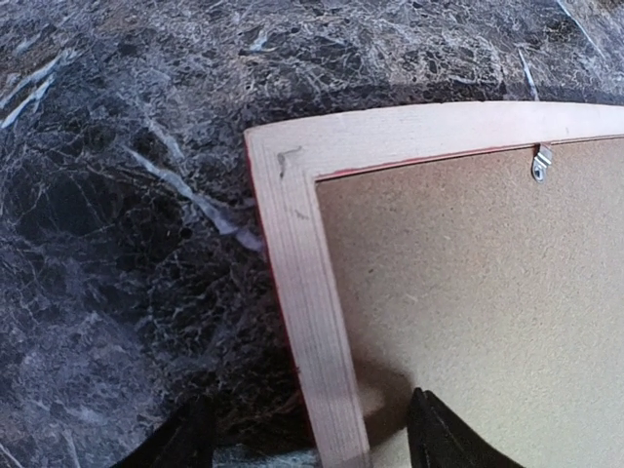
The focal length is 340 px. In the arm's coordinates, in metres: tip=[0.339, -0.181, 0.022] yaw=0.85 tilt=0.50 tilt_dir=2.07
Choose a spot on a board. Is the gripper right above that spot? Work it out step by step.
Board: pixel (295, 155)
Where the gripper would land: (311, 412)
Error right in the image ~ -0.005 m
Error up in the image ~ 0.075 m
Image right, in the arm's axes = (cos(yaw), sin(yaw)) = (cos(0.85), sin(0.85)) = (0.660, 0.751)
Image up, in the arm's axes = (-sin(yaw), cos(yaw)) = (-0.751, 0.660)
Move = error right * image right + error up * image up = -0.005 * (0.660, 0.751) + 0.075 * (-0.751, 0.660) = (-0.060, 0.046) m
Target = tip + move = (0.339, -0.181) + (-0.060, 0.046) = (0.279, -0.135) m
Length of the move = sqrt((-0.060)**2 + 0.046**2) = 0.076 m
Lined up (within 0.02 m)? 0.076 >= 0.02, so no
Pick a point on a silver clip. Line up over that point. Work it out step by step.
Silver clip: pixel (542, 160)
Where the gripper would land: (311, 412)
Error right in the image ~ 0.095 m
Error up in the image ~ 0.084 m
Image right, in the arm's axes = (cos(yaw), sin(yaw)) = (cos(0.85), sin(0.85)) = (0.660, 0.751)
Image up, in the arm's axes = (-sin(yaw), cos(yaw)) = (-0.751, 0.660)
Move = error right * image right + error up * image up = 0.095 * (0.660, 0.751) + 0.084 * (-0.751, 0.660) = (0.000, 0.127) m
Target = tip + move = (0.339, -0.181) + (0.000, 0.127) = (0.339, -0.054) m
Length of the move = sqrt(0.000**2 + 0.127**2) = 0.127 m
Lined up to begin with (within 0.02 m)? 0.127 >= 0.02, so no
